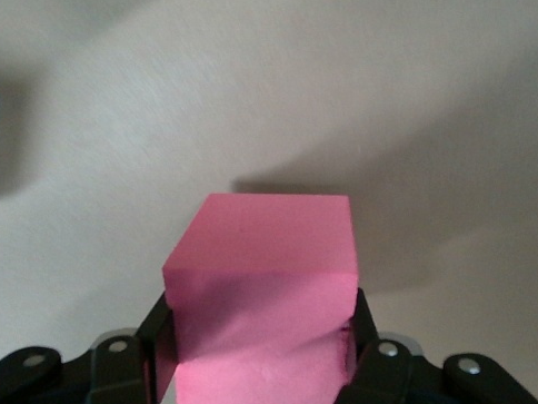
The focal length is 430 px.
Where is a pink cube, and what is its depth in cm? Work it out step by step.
Location: (261, 267)
Endpoints: (172, 307), (354, 307)
Span in pixels = 354 - 172 = 182 px
Real span: about 5.6 cm
Depth = focal length * real span / span in pixels = 430 * 5.6 / 182 = 13.2 cm
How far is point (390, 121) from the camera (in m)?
0.186
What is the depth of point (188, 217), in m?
0.206
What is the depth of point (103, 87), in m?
0.193
